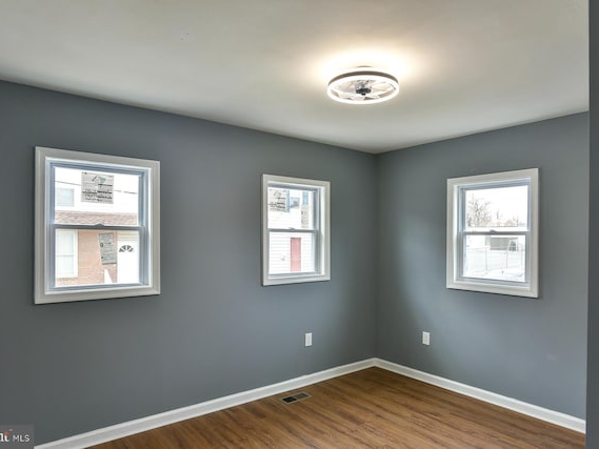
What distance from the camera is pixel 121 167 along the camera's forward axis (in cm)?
310

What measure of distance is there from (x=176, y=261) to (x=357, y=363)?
2.50m

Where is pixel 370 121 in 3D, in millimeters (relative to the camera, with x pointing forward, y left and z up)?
(3538, -628, 920)

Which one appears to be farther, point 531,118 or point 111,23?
point 531,118

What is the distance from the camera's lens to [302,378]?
411 centimetres

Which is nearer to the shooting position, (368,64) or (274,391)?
(368,64)

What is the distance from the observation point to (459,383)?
157 inches

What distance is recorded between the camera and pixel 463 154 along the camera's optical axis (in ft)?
13.2

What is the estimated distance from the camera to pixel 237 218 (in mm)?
3701

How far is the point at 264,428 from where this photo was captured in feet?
10.4

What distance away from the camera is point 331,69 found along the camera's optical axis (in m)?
2.44

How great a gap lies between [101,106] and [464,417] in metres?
3.89

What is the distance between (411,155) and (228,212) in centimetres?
222

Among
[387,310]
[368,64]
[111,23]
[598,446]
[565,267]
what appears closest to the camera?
[598,446]

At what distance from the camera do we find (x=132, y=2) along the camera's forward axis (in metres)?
1.74

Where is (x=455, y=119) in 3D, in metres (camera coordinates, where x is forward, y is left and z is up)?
(3.46, -1.36, 0.92)

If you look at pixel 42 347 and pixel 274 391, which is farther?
pixel 274 391

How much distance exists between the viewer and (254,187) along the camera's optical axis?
12.5ft

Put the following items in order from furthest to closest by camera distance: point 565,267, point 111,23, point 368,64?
1. point 565,267
2. point 368,64
3. point 111,23

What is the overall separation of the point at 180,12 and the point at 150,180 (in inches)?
65.4

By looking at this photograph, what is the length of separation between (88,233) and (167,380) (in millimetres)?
1340

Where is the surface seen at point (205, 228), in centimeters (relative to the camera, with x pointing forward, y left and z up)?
(351, 83, -4)

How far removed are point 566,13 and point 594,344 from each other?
1673 millimetres
